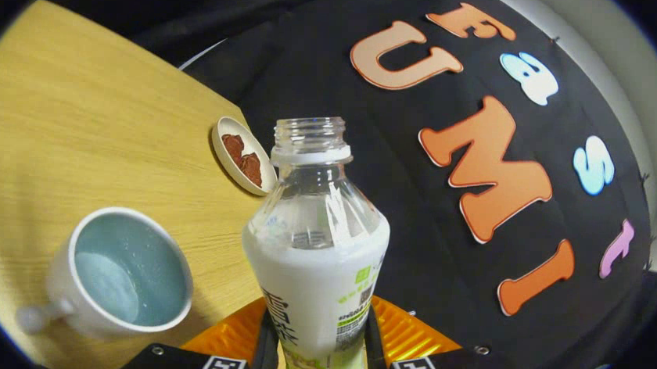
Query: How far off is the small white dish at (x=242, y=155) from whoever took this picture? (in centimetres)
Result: roughly 49.6 centimetres
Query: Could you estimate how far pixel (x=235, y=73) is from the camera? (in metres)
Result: roughly 0.743 metres
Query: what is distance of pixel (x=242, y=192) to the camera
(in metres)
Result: roughly 0.409 metres
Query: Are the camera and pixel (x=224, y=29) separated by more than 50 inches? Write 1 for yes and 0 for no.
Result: 0
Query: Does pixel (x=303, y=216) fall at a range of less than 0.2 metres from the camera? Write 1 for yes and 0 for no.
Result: 1
